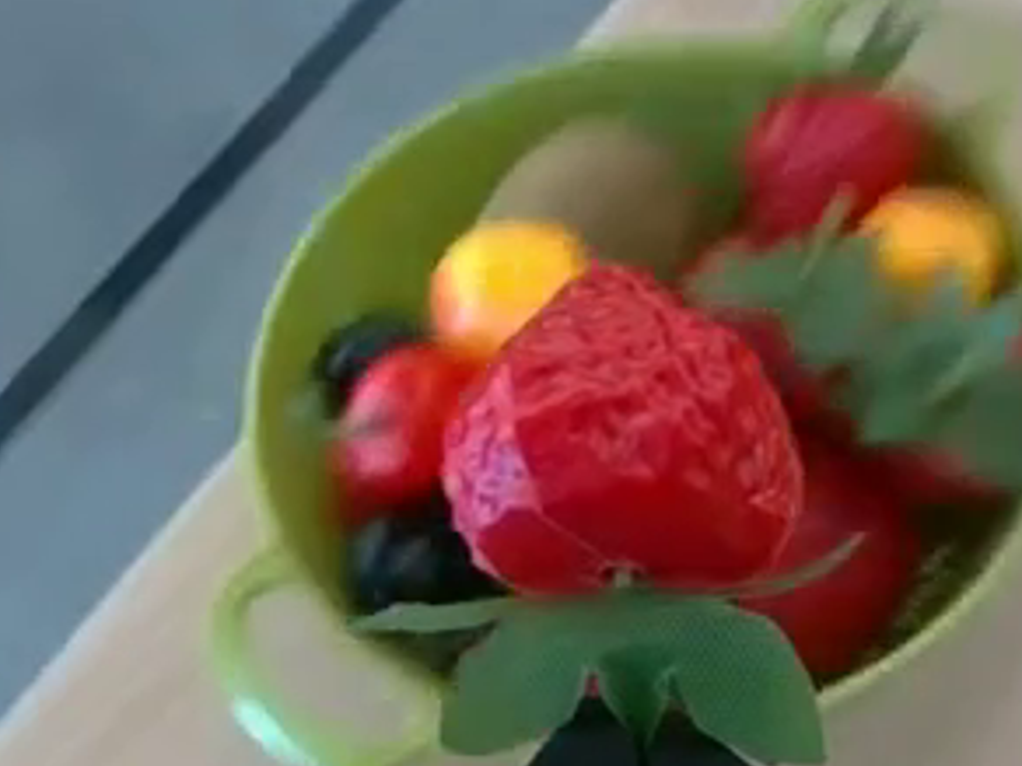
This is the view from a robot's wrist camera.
Q: For a two-finger grasp, how wide is the red strawberry at <621, 442>? Round it. Tell me briefly.
A: I'd estimate 3 cm.
Q: What distance is the red strawberry at <621, 442> from the camera at? Round it. Tell me briefly.
A: Depth: 9 cm.
Q: Report the depth value at the green bowl at <691, 89>. Round it. Tell me briefly.
A: Close to 23 cm.
